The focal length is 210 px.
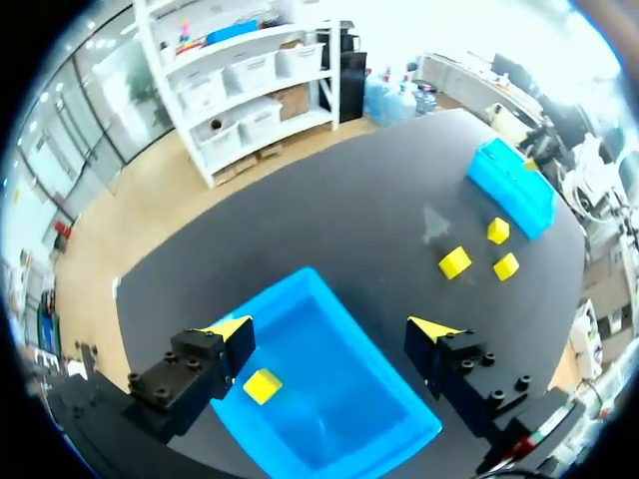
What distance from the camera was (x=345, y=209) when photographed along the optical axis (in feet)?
1.08

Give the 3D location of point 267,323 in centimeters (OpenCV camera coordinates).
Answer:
(-7.6, 9.9, 23.8)

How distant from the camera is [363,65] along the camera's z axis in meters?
1.23

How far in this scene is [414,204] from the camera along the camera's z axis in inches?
13.12

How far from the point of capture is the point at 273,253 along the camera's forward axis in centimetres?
29.4

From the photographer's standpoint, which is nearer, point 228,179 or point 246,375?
point 246,375

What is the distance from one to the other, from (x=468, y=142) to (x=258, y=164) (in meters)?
1.39

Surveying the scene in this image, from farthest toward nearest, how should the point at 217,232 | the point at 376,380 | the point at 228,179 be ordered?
the point at 228,179 → the point at 217,232 → the point at 376,380

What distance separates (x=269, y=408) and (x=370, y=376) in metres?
0.13

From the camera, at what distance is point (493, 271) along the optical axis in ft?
0.89

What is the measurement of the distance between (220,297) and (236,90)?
1391 millimetres

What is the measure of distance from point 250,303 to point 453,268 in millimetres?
260

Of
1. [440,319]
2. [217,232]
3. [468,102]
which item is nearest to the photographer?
[440,319]

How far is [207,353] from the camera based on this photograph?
0.06 meters

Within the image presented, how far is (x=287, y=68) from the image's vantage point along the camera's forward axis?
1007 millimetres

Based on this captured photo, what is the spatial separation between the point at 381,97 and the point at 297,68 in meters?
0.79

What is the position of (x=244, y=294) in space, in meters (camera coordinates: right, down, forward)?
(-0.116, 0.070, 0.266)

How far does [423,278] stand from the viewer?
27.2 cm

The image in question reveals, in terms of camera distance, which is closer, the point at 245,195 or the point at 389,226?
the point at 389,226

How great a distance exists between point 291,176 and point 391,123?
155.7cm

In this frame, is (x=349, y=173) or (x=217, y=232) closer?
(x=217, y=232)

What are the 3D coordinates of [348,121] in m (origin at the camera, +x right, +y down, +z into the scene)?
(0.181, -1.121, 1.685)

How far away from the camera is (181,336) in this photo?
0.06 m
